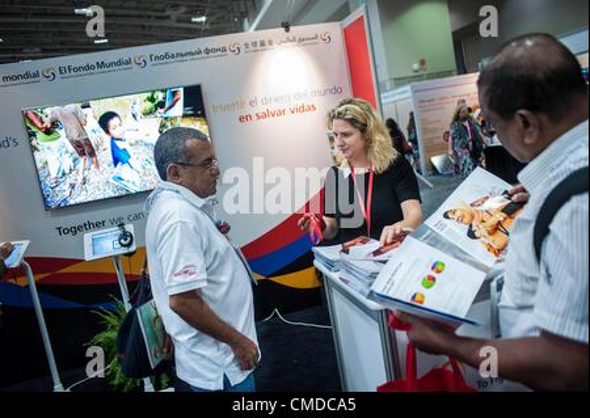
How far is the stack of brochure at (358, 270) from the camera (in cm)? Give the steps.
Edge pixels: (313, 248), (398, 247)
Real size ≈ 27.1 cm
Size in the image = √((398 − 313)² + (248 − 247)²) = 85 px
Focal length ≈ 420 px
Distance from the camera = focal length × real size ÷ size in the image = 420 × 27.1 ÷ 85 = 133.9 cm
